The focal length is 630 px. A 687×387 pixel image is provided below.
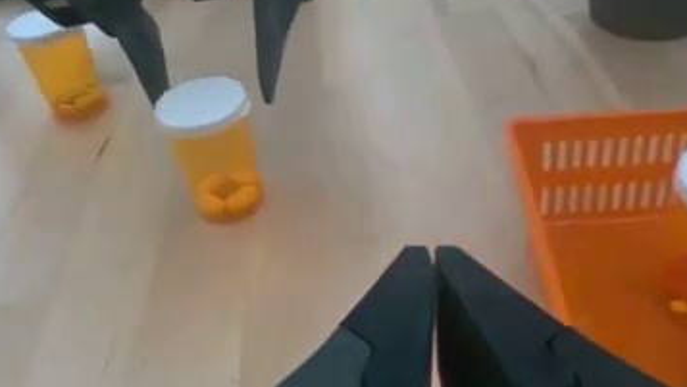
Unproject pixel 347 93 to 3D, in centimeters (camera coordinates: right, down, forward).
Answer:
(0.3, -6.7, 41.7)

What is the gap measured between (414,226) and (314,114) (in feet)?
0.40

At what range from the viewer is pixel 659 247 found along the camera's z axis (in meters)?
0.29

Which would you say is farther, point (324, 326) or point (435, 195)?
point (435, 195)

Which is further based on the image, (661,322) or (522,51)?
(522,51)

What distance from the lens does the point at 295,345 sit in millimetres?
272

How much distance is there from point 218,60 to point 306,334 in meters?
0.27

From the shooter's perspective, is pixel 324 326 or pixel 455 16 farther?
pixel 455 16

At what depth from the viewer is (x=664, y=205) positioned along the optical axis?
300 millimetres

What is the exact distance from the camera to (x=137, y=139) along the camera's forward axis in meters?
0.41

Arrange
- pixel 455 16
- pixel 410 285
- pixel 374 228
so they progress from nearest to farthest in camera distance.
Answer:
pixel 410 285 → pixel 374 228 → pixel 455 16

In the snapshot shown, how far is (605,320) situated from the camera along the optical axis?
0.26 metres

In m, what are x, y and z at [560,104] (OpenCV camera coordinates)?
(0.136, -0.055, 0.380)

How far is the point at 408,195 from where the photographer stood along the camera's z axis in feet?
1.10

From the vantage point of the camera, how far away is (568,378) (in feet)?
0.20

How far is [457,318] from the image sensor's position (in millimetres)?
83

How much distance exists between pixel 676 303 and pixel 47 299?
289 mm

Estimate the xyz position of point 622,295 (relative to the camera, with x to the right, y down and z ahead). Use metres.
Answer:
(0.123, 0.045, 0.268)

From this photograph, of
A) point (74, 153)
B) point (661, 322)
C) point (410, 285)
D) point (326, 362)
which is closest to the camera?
point (326, 362)

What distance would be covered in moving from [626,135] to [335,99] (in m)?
0.19

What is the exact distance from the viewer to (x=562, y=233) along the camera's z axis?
300 millimetres

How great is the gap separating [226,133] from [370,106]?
0.12 meters
